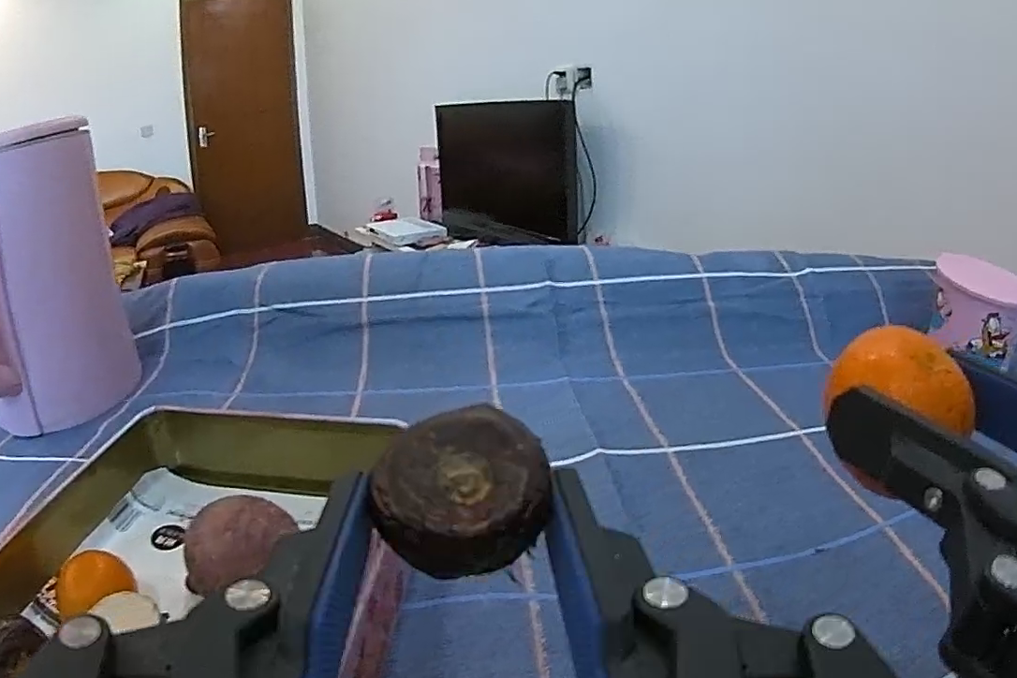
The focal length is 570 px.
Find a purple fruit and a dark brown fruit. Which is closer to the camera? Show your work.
Purple fruit: at (242, 541), depth ≈ 18.3 cm
Dark brown fruit: at (462, 490), depth ≈ 10.5 cm
Depths: 10.5 < 18.3
Closer: dark brown fruit
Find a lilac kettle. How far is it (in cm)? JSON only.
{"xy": [24, 277], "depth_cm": 30.0}
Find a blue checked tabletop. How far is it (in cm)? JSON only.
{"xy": [661, 357], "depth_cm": 39.8}
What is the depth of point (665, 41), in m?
1.317
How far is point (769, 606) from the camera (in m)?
0.187
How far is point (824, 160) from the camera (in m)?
1.032
